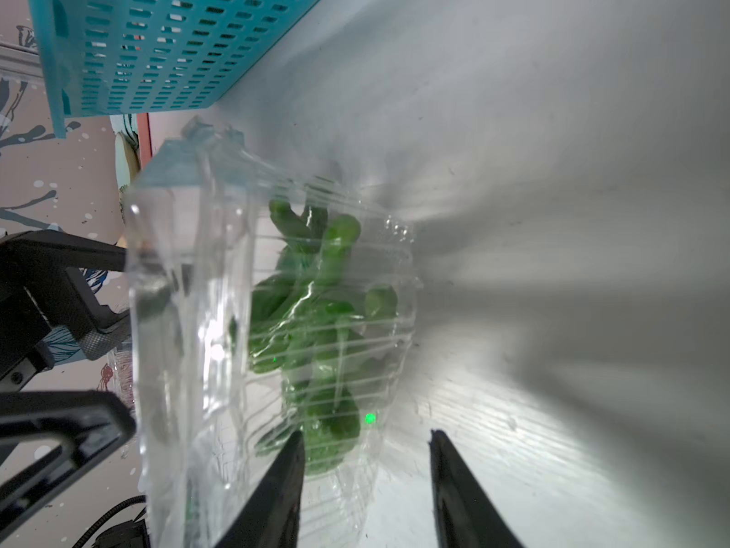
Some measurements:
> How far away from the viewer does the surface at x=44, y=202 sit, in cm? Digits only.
61.1
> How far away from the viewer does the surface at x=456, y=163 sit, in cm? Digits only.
10.8
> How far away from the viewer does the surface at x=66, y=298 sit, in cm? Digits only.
15.4
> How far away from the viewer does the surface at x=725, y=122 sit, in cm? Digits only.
6.4
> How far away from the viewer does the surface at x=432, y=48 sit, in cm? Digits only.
10.9
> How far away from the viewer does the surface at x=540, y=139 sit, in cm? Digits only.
8.8
